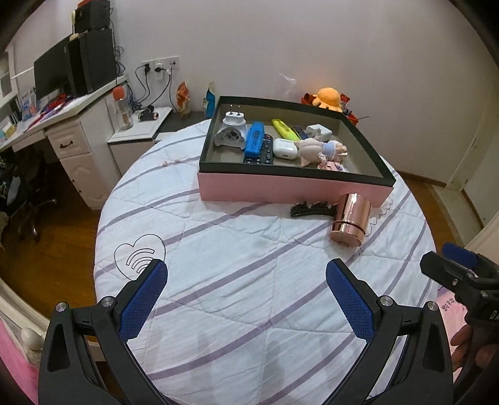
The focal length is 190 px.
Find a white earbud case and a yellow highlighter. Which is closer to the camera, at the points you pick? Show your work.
White earbud case: at (284, 149), depth ≈ 29.6 cm
Yellow highlighter: at (284, 128), depth ≈ 35.2 cm
Comparison: 29.6 < 35.2
Closer to the camera: white earbud case
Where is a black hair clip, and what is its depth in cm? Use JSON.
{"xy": [312, 209], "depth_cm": 23.8}
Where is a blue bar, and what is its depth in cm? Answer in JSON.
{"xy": [254, 140], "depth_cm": 28.4}
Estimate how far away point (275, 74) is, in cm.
94.6
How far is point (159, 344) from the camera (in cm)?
12.8
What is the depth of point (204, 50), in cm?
81.4
